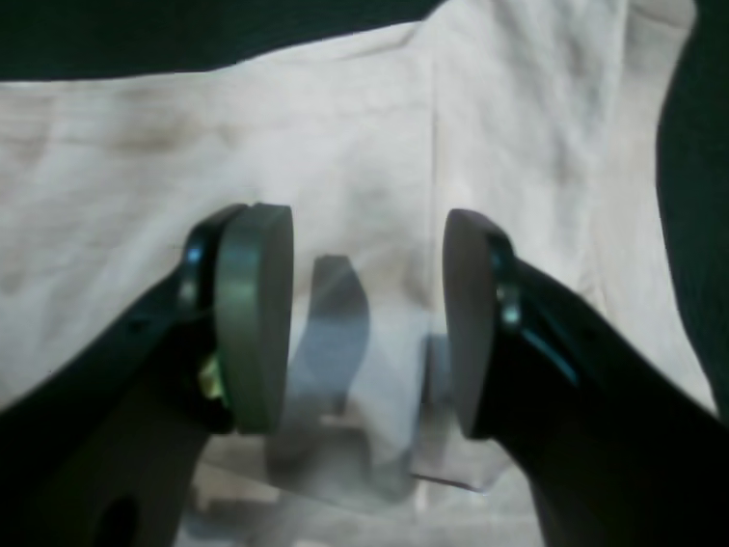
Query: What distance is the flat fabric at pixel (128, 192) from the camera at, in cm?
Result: 19cm
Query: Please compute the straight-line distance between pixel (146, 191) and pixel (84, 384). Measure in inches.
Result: 5in
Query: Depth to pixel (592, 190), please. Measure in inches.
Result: 7in
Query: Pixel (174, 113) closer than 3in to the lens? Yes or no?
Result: No
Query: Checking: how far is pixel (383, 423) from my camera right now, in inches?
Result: 7in
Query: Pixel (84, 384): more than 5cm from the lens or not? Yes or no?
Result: Yes
